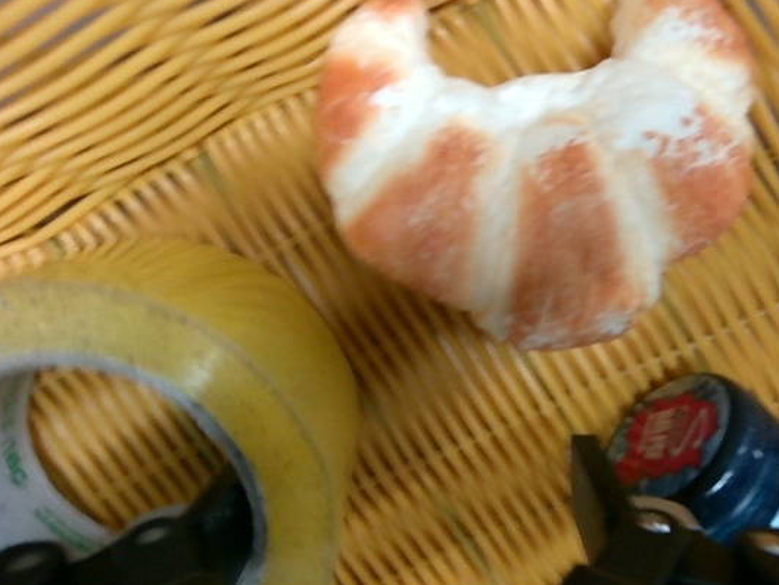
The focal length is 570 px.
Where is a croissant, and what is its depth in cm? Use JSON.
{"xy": [539, 181], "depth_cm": 11.6}
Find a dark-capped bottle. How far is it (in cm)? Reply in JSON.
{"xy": [709, 453], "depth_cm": 13.7}
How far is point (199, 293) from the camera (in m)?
0.128
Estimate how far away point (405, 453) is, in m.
0.173
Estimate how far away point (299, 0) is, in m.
0.123
